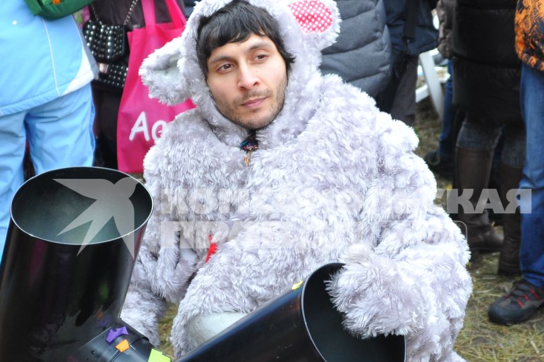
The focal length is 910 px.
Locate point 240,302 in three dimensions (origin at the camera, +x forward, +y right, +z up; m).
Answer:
(2.11, -0.07, -0.28)

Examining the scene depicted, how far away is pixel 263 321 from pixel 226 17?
84 centimetres

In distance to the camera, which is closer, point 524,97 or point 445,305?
point 445,305

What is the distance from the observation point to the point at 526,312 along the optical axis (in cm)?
338

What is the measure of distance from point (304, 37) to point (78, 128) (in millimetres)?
1262

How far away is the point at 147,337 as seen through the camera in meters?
2.16

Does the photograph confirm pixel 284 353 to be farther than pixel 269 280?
No

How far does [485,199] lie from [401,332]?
2.32 m

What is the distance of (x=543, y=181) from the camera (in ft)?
10.5

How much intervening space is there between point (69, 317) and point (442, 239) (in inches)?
34.1

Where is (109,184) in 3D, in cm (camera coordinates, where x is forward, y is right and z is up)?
(196, -35, -1)

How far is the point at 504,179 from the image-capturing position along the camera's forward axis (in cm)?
379

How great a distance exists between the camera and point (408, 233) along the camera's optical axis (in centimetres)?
211

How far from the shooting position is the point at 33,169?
3417 mm

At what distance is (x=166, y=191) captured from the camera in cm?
231

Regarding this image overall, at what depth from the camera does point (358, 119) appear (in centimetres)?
223

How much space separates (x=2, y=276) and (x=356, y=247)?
727mm

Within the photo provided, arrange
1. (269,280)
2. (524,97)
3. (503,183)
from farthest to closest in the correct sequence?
(503,183) → (524,97) → (269,280)

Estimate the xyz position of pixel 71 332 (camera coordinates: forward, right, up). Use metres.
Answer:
(1.85, -0.41, -0.31)

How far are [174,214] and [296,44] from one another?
0.52 meters

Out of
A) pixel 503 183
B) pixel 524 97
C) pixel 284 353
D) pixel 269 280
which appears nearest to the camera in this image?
pixel 284 353

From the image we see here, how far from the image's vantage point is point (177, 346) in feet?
7.19
